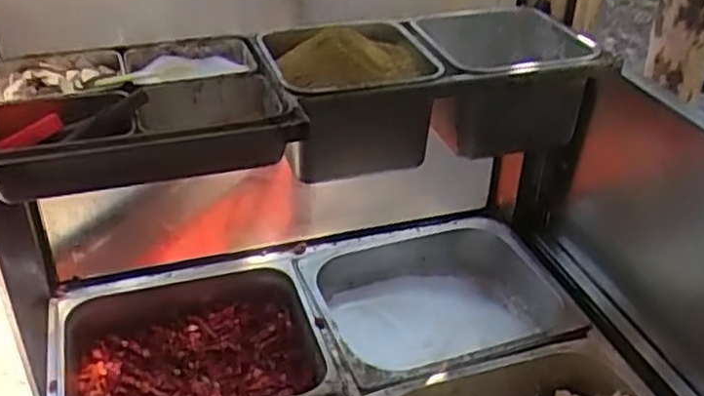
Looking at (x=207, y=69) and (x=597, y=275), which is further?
(x=597, y=275)

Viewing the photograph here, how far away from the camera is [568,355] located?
0.88 metres

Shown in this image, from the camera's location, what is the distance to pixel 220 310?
37.43 inches

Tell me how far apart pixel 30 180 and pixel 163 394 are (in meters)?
0.39

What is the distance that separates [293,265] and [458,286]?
0.797 feet

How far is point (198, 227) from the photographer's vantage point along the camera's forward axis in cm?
126.2

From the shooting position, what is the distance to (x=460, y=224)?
1092mm

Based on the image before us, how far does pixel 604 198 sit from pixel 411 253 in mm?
305

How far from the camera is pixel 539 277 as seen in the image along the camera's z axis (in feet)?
3.46

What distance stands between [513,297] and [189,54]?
564mm

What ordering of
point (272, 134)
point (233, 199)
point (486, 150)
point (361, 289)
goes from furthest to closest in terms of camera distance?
1. point (233, 199)
2. point (361, 289)
3. point (486, 150)
4. point (272, 134)

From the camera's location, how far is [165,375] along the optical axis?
909mm

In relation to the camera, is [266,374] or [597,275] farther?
[597,275]

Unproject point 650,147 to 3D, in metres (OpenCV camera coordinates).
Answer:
(0.420, -0.071, 1.040)

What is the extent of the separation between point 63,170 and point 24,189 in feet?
0.12

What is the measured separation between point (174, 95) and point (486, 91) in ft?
1.10

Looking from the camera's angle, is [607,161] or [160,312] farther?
[607,161]

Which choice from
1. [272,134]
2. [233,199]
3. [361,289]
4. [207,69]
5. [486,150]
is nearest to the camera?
[272,134]

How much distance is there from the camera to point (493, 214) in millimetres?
1131

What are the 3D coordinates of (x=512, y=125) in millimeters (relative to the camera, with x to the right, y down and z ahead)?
(190, -86, 874)

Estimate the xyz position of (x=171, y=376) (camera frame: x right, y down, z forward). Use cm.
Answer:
(-22.7, 22.4, 91.0)

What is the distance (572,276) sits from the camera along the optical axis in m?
1.04

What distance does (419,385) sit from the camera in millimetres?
826
